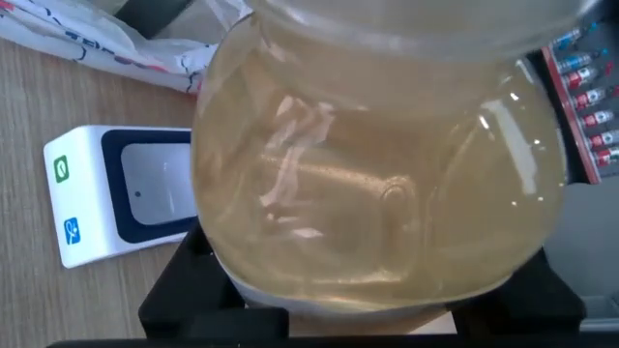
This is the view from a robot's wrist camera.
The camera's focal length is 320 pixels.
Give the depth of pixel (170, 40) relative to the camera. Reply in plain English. Pixel (170, 40) sits about 13.1 in away.
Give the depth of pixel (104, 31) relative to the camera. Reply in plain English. Pixel (104, 31) sits about 10.5 in away.
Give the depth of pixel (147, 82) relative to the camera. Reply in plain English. Pixel (147, 82) sits about 13.0 in away.
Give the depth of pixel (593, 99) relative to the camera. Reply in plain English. Pixel (593, 99) sits about 48.7 in away.
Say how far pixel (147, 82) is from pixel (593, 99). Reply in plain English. Best guess: 62.8 in.
